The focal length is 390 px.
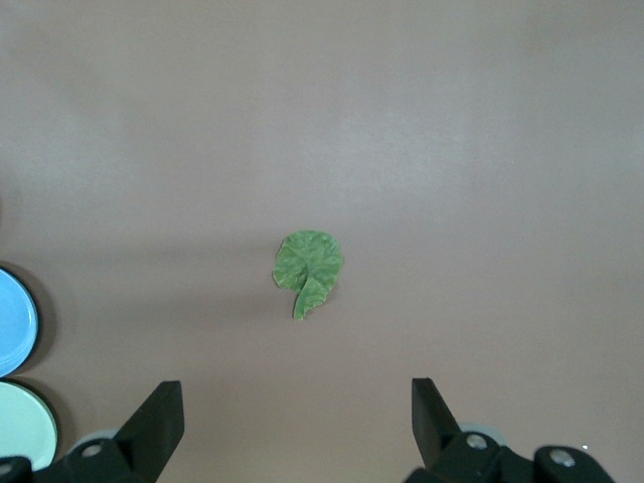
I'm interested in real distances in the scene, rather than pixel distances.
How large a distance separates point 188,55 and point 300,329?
0.469 metres

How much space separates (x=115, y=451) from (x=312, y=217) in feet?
1.757

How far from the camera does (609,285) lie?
647 millimetres

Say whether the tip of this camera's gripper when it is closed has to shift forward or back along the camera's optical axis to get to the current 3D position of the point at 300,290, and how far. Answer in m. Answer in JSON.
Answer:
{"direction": "forward", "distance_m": 0.477}

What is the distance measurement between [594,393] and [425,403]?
0.724 meters

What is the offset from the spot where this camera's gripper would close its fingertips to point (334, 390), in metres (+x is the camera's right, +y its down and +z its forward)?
(0.029, 0.193, 0.501)

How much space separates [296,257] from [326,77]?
0.936 ft

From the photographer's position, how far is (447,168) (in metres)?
0.622

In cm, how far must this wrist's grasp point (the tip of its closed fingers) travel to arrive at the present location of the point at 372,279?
48.7

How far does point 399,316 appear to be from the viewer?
2.132 ft

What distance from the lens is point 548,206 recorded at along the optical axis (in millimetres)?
630

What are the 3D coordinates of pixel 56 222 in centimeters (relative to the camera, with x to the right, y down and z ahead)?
(-43.4, -3.3, 62.6)

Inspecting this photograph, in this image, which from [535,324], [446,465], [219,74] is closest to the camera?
[446,465]

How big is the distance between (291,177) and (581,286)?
515 millimetres

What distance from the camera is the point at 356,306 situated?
64.7cm

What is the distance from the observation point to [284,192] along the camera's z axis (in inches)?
24.58

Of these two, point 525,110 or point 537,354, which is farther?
point 537,354

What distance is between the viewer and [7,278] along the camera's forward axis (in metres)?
0.618

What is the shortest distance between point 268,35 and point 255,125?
5.39 inches

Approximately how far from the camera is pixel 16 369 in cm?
65.5

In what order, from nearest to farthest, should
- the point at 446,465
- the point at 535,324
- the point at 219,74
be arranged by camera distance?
the point at 446,465 → the point at 219,74 → the point at 535,324

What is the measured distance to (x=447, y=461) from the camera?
98mm

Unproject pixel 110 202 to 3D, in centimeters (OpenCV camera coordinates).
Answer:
(-34.5, -6.5, 62.4)

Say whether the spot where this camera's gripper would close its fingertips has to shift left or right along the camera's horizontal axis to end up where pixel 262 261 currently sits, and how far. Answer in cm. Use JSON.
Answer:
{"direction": "left", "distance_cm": 9.0}

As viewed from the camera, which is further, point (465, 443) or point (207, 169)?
point (207, 169)

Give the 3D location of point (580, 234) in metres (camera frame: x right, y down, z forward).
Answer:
(0.422, -0.013, 0.636)

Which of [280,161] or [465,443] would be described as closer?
[465,443]
